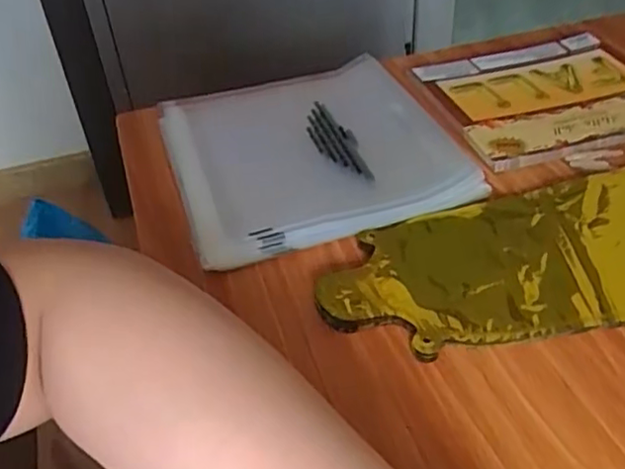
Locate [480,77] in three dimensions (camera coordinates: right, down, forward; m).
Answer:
(0.148, -0.139, 0.562)

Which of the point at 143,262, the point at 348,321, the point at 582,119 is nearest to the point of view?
the point at 143,262

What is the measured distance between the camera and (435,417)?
0.317 meters

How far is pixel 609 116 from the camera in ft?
1.637

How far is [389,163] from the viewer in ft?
1.599

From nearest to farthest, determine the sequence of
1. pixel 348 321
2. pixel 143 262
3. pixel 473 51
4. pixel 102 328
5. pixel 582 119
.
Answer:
pixel 102 328, pixel 143 262, pixel 348 321, pixel 582 119, pixel 473 51

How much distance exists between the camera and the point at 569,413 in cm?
31.5

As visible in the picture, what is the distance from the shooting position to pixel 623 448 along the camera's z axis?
0.984 ft

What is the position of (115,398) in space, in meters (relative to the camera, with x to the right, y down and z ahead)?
(-0.082, 0.068, 0.270)

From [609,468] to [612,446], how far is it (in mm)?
12

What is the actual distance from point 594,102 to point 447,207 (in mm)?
184

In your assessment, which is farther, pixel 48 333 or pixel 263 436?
pixel 48 333

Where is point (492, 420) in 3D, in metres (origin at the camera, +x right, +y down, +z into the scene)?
(0.089, 0.092, 0.314)

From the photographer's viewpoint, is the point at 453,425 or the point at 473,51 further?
the point at 473,51

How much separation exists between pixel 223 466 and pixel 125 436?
0.175 ft

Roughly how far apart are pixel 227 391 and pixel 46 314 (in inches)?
3.80

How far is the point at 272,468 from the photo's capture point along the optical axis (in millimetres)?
239

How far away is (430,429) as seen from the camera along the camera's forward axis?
0.314 metres

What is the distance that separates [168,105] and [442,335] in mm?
322

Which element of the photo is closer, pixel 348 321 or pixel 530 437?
pixel 530 437

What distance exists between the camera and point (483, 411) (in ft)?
1.044

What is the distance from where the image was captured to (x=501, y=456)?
29.9cm

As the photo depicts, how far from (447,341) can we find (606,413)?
8.6 cm
